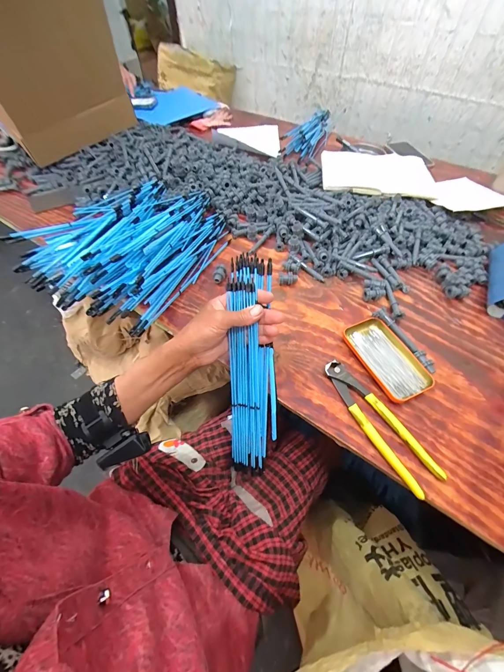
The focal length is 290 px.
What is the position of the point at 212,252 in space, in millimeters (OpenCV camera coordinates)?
(-89, -188, 645)

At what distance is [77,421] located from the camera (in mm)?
376

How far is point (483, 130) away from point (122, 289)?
80.93 inches

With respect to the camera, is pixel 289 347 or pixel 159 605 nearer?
pixel 159 605

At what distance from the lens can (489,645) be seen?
13.55 inches

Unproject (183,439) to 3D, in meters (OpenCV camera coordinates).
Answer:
(-0.148, 0.225, 0.622)

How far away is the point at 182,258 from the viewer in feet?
1.92

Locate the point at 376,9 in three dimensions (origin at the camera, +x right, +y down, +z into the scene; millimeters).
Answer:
(661, -1738, 1518)

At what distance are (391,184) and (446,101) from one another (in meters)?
1.35

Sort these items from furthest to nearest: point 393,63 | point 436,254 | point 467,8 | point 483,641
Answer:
point 393,63
point 467,8
point 436,254
point 483,641

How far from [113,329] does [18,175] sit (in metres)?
0.58

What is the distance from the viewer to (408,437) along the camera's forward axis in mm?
394

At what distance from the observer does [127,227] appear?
0.59m

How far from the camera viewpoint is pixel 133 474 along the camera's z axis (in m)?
0.52

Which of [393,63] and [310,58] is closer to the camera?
[393,63]

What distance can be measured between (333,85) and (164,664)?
255.4 centimetres

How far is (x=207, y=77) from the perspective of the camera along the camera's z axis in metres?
2.13

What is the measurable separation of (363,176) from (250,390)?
2.360ft

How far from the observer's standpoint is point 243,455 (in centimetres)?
46.3

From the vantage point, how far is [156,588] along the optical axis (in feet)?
0.95

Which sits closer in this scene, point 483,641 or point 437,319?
point 483,641

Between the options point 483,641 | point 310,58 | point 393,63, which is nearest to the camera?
point 483,641

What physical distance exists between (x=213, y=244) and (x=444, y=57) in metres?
1.78
